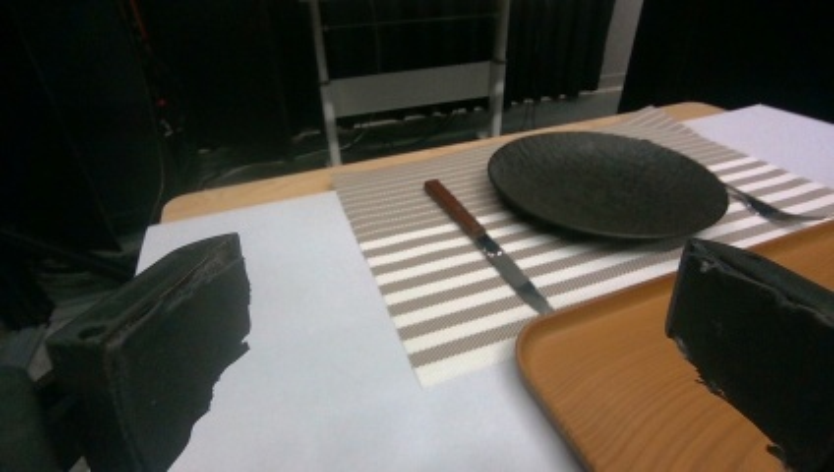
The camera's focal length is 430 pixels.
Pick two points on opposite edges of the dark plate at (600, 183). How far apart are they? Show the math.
True size ~ 20.2 cm
Edge pixels: (488, 170), (726, 200)
Size in the image = sqrt((726 - 488)**2 + (200 - 170)**2) = 240 px
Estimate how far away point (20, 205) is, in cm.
113.2
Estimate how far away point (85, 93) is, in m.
1.13
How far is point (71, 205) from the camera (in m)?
1.17
